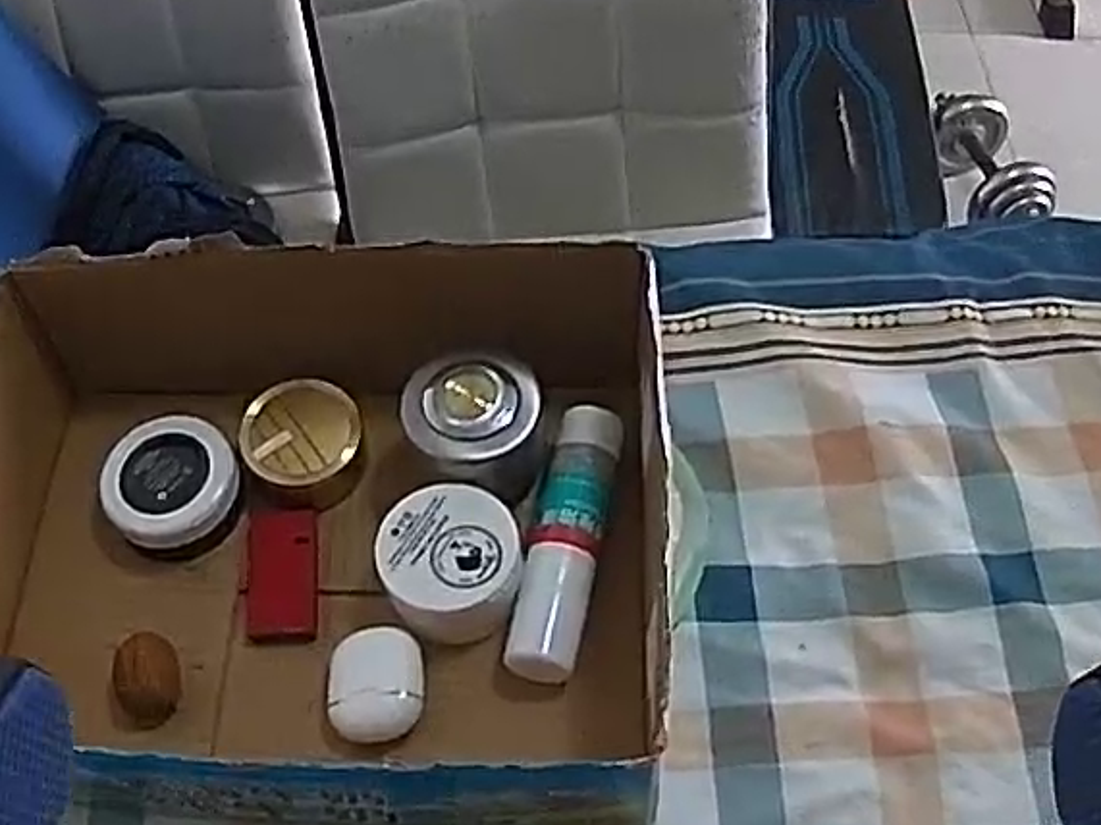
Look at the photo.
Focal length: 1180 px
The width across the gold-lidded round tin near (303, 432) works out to 0.064 m.
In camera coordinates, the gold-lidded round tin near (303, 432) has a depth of 0.581 m.
